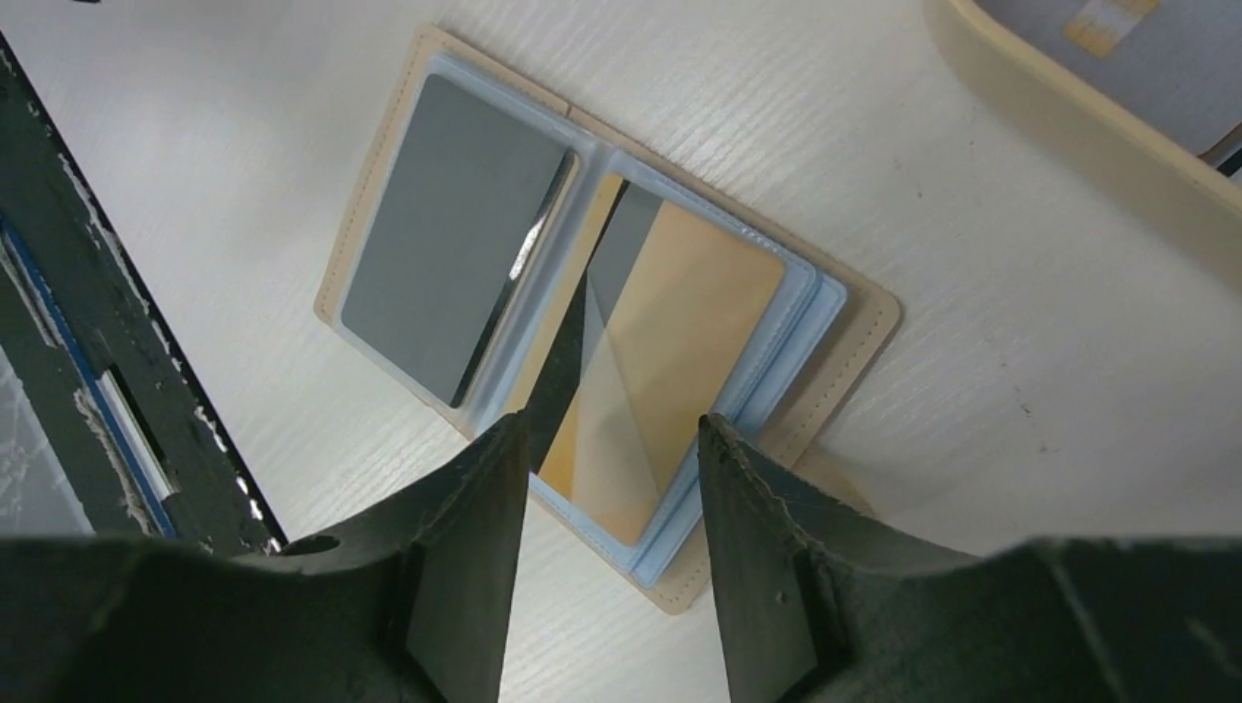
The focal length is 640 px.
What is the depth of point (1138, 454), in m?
0.127
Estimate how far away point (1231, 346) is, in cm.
11.9
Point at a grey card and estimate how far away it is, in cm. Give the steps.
Location: (481, 169)
Edges: (388, 359), (503, 113)
Size in the image = sqrt((503 - 388)^2 + (359 - 113)^2) = 272 px
True size: about 8.5 cm
Depth = focal length * true size / size in the image = 640 * 8.5 / 272 = 20.0 cm
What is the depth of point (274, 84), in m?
0.225
